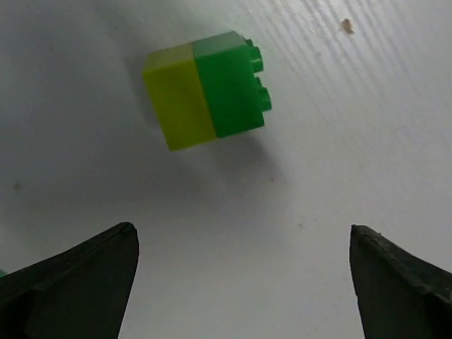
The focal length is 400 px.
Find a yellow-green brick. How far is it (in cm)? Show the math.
Position in the image: (170, 73)
Edge pixels: (153, 104), (203, 90)
Apparent size = √((203 - 153)² + (104 - 90)²) = 52 px
Actual size ≈ 1.9 cm
Distance = focal length × actual size / apparent size = 400 × 1.9 / 52 = 14.6 cm
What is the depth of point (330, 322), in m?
0.27
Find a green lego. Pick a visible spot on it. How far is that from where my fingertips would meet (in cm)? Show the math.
Where the fingertips would meet: at (242, 233), depth ≈ 14.9 cm
Green lego: at (229, 62), depth ≈ 14.0 cm
Ahead = object depth - fingertip depth = 14.0 - 14.9 = -0.9 cm
Right of the fingertips ≈ -0.4 cm
Down from the fingertips ≈ -6.1 cm
Distance = √(ahead² + right² + down²) = √((-0.9)² + (-0.4)² + (-6.1)²) = 6.2 cm
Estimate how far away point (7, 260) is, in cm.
20.3
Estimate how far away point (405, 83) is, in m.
0.19
